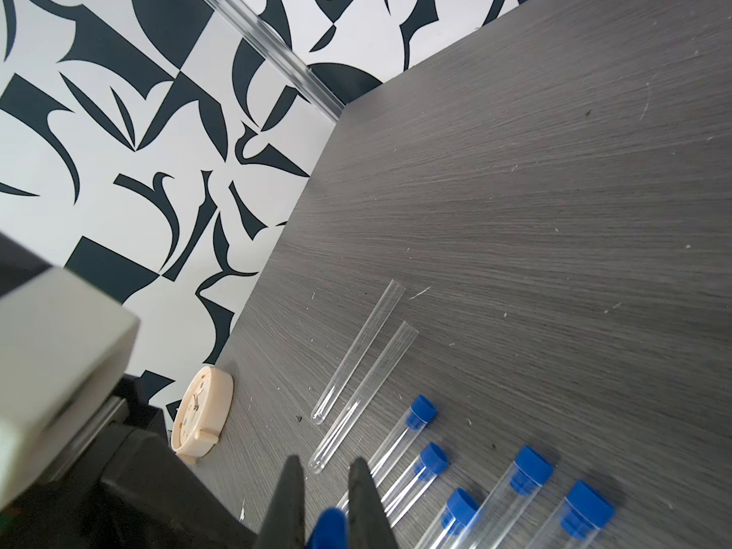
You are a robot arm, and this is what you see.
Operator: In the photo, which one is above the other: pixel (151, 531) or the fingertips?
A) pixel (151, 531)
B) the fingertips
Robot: B) the fingertips
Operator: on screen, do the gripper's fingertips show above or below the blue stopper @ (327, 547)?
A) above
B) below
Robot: A) above
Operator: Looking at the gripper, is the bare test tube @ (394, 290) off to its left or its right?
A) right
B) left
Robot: A) right
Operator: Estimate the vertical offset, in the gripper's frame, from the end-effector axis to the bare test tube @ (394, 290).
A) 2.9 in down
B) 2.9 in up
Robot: A) 2.9 in down
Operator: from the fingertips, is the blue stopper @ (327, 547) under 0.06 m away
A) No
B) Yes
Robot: B) Yes
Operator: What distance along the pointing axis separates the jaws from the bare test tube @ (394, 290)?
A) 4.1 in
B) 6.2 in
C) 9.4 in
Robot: C) 9.4 in
